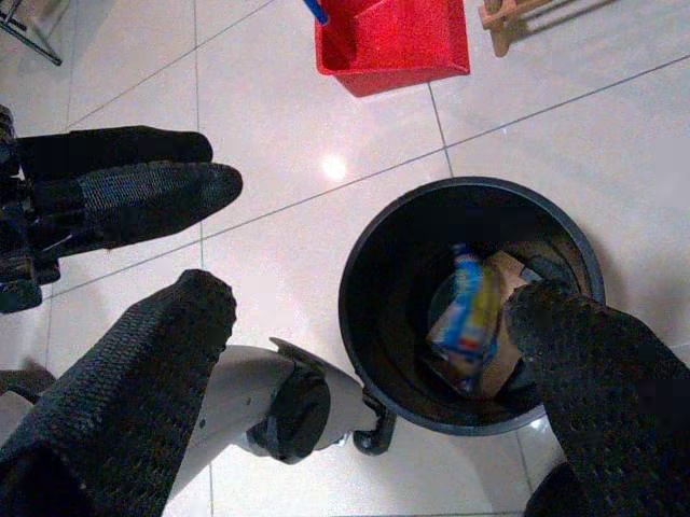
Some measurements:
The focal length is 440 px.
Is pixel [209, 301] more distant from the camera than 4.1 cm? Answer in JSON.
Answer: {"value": true}
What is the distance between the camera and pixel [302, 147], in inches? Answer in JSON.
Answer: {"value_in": 35.2}
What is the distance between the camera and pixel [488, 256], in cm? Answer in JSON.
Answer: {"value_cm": 63.5}
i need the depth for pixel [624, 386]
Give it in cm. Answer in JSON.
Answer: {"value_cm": 6.7}
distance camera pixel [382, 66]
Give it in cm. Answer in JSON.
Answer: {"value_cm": 87.3}
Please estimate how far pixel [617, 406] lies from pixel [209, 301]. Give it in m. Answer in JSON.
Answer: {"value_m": 0.075}
